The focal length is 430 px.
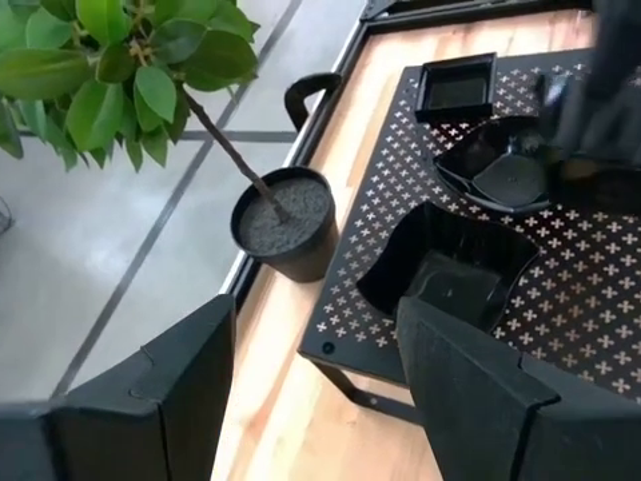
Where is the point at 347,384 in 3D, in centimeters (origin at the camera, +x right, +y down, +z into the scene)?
(2.5, 13.5, 40.7)

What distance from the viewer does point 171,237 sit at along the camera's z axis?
196.5 cm

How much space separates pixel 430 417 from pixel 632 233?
0.274 m

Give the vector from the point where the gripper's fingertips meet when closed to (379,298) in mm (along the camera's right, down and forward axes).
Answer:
(40, 20, 195)

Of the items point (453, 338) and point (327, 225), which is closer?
point (453, 338)

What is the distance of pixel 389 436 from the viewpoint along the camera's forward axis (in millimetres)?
404

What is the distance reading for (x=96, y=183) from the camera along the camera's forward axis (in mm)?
2465

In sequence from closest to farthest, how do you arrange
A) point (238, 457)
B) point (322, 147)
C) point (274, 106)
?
point (238, 457)
point (322, 147)
point (274, 106)

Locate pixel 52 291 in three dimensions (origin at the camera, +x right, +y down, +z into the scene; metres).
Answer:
(-1.350, 0.259, 2.061)

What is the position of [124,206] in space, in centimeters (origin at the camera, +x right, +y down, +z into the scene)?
(-105.3, -18.3, 224.1)

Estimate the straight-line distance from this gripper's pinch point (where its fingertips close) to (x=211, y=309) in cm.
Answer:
3.0

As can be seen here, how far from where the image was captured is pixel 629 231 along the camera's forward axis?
29.5cm

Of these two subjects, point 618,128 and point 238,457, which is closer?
point 618,128

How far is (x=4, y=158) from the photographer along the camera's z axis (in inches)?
125.04

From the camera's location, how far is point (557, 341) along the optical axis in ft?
0.899

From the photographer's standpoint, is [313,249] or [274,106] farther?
[274,106]

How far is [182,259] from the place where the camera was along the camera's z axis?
6.085ft

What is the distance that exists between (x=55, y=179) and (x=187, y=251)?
1.472 meters

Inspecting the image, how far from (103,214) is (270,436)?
86.13 inches

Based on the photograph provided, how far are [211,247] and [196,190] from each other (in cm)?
40.3

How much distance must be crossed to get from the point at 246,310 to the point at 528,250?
351mm

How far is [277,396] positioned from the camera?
46.1cm

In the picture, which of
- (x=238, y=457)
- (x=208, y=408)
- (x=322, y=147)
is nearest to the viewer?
(x=208, y=408)

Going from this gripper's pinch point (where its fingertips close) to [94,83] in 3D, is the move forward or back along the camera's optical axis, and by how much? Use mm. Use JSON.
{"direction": "forward", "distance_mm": 102}

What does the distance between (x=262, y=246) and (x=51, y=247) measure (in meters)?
2.307

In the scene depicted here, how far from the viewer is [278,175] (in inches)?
20.11

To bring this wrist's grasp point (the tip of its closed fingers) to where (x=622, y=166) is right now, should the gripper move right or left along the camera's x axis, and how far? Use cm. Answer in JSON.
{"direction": "right", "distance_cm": 13.5}
